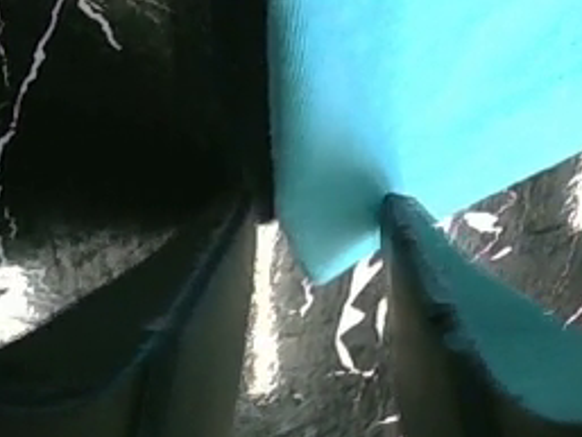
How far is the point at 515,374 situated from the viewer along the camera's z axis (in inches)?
2.99

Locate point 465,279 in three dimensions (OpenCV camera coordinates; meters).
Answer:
(0.020, 0.007, 0.104)

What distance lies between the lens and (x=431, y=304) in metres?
0.10

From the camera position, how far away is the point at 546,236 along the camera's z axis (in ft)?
0.73

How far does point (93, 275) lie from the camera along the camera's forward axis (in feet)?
0.47

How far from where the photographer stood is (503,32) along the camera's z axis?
5.91 inches

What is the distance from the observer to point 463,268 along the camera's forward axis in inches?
4.28

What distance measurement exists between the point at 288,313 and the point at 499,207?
2.27 inches

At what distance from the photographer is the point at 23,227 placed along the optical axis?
131 millimetres

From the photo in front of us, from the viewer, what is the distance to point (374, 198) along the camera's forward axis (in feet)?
0.51

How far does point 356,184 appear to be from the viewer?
0.15 meters

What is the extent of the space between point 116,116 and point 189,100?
1.2cm

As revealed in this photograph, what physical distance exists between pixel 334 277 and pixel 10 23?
0.09 meters

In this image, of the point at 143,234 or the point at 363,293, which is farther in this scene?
the point at 363,293

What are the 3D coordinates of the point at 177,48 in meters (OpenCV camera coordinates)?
(-0.017, -0.025, 0.128)

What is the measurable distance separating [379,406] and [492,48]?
0.332 ft

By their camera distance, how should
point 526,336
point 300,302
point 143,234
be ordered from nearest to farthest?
point 526,336
point 143,234
point 300,302

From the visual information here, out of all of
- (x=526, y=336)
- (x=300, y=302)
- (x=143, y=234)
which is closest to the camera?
(x=526, y=336)

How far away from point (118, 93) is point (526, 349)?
0.231 ft

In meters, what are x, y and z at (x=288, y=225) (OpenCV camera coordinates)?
(0.000, 0.001, 0.153)

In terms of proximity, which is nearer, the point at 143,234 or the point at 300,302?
the point at 143,234
